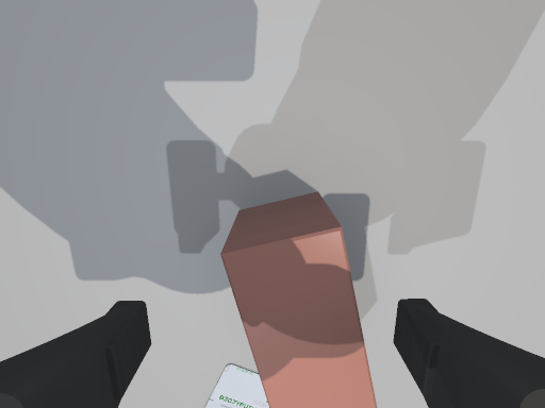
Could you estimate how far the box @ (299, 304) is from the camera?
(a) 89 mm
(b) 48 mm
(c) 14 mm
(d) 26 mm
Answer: a
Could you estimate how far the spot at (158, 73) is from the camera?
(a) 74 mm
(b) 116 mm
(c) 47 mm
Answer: b
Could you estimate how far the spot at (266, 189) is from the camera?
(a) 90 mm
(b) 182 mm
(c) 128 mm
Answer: c
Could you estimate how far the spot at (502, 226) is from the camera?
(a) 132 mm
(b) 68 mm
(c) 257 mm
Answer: a
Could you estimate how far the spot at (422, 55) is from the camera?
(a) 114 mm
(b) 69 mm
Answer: a
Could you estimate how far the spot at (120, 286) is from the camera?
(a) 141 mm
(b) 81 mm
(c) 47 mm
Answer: a
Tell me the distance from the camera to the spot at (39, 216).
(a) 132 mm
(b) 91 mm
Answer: a
